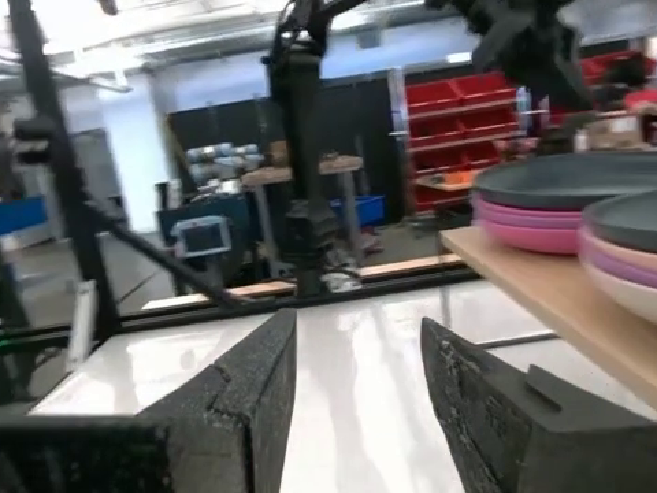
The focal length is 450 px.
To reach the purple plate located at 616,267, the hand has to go right.
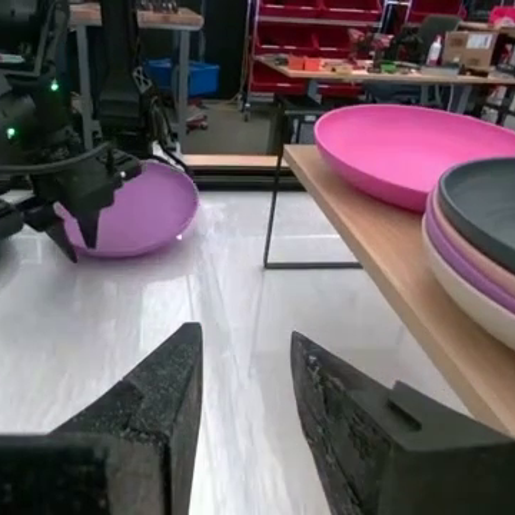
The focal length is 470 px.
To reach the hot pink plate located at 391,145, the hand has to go right.
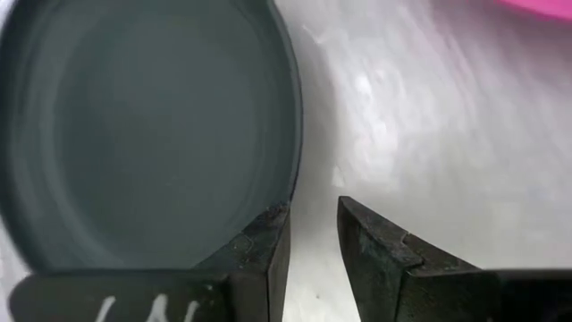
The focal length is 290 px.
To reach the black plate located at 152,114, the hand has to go left.
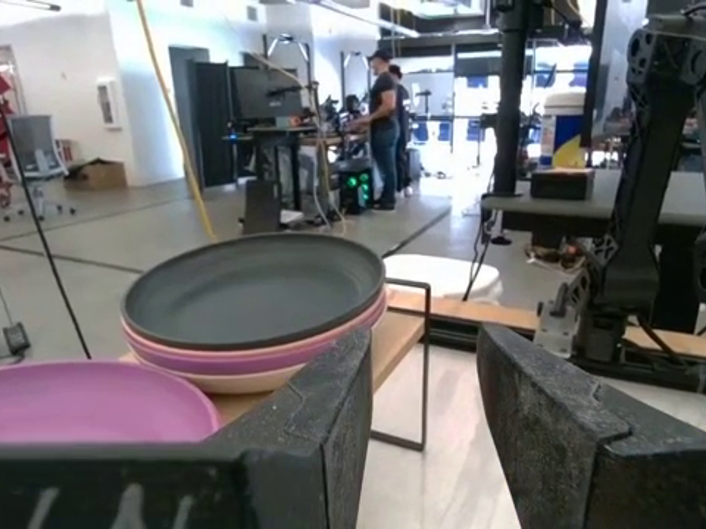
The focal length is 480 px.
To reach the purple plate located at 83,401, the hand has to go left.
